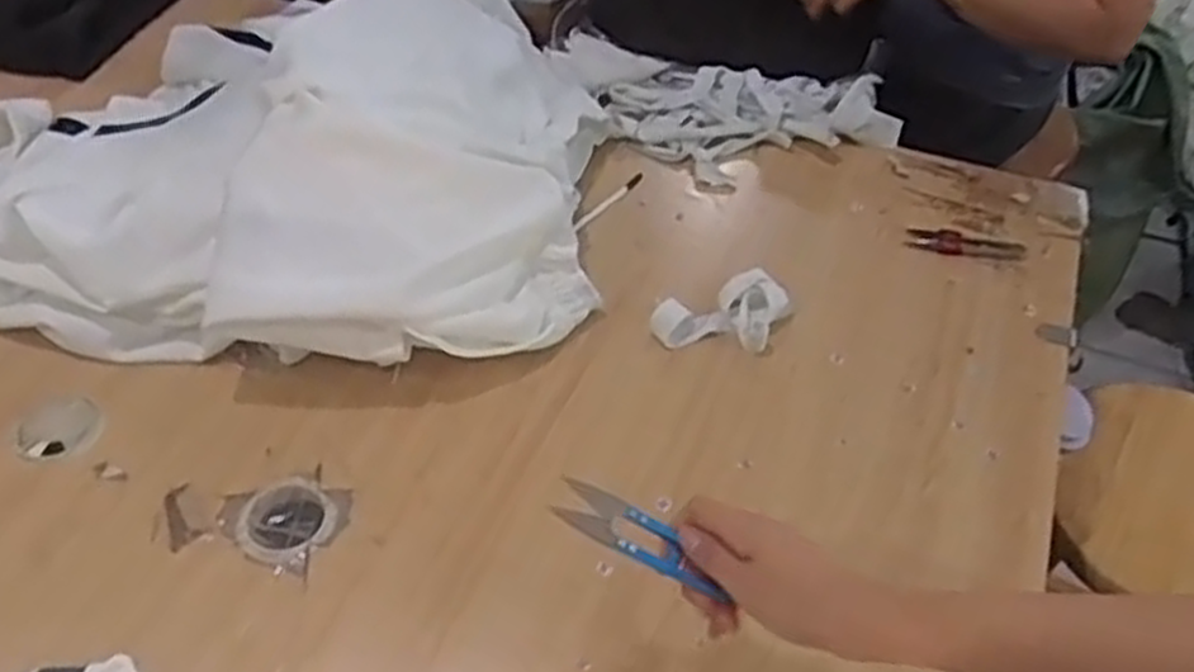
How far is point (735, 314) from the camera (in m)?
0.807
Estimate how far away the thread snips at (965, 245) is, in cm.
89.8
